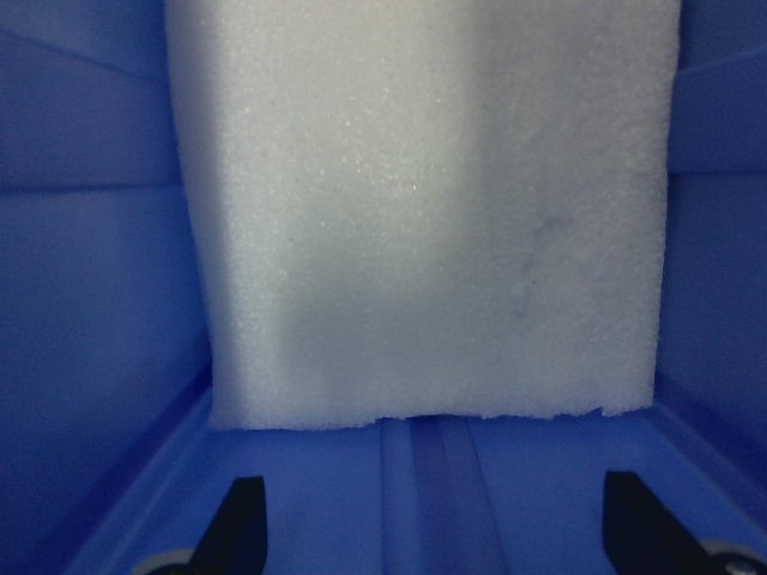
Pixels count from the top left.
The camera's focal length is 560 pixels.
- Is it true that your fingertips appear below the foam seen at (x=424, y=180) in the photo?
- yes
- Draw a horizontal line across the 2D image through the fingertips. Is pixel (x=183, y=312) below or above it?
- above
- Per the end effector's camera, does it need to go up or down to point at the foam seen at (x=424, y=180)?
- up
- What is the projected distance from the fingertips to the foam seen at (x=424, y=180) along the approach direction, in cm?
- 3.9 cm
